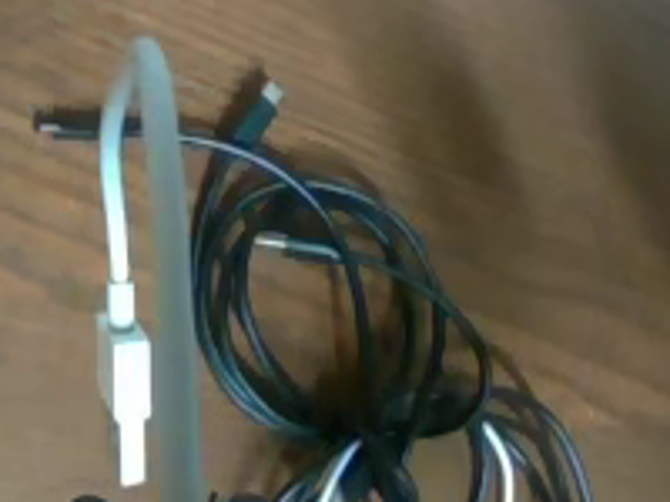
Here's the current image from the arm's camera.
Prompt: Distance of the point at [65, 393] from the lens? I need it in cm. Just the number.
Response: 36.8

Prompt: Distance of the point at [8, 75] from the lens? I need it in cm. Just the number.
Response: 36.0

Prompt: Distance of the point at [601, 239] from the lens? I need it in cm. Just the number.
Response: 52.8

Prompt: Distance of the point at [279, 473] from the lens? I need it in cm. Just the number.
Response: 41.7

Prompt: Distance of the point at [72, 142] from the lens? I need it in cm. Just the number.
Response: 37.4

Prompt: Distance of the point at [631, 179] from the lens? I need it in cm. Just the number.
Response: 54.3

